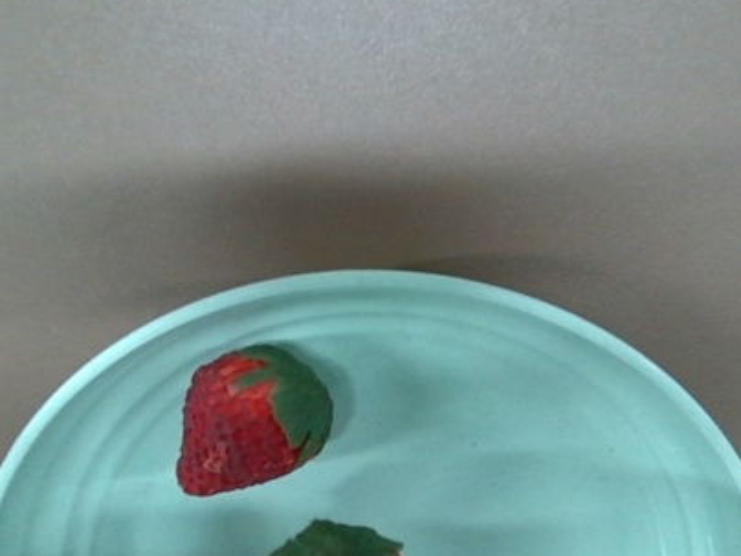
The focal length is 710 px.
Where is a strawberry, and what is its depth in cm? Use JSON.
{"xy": [257, 415], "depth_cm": 14.9}
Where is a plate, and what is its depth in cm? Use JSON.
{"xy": [558, 489], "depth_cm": 18.3}
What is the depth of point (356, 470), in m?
0.18
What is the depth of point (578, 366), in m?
0.16
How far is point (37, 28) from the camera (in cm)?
15.1
